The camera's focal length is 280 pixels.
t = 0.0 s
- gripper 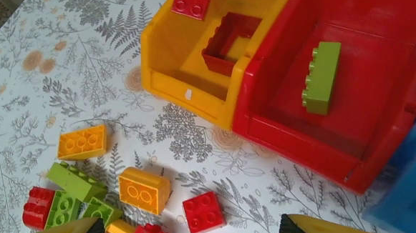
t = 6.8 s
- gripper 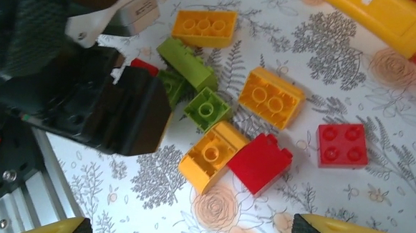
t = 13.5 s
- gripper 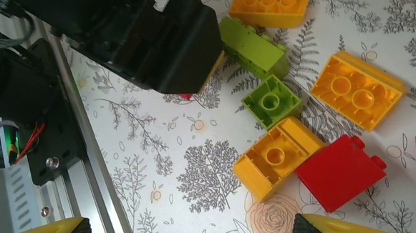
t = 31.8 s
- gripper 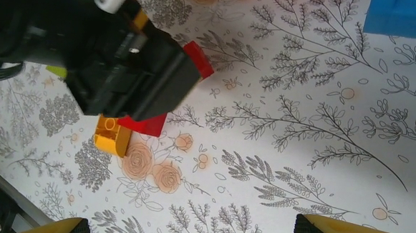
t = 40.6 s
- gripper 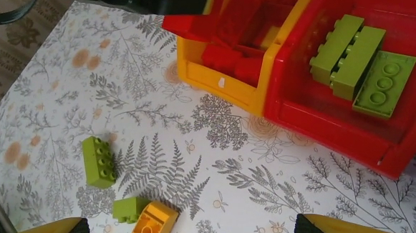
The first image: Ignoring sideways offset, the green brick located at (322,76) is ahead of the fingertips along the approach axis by 7.1 inches.
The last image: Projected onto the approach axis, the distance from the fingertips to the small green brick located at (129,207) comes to 6.5 inches.
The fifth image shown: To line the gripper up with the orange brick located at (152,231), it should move 1.5 inches left and 6.1 inches down.
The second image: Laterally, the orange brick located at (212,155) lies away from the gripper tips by 0.8 inches right.
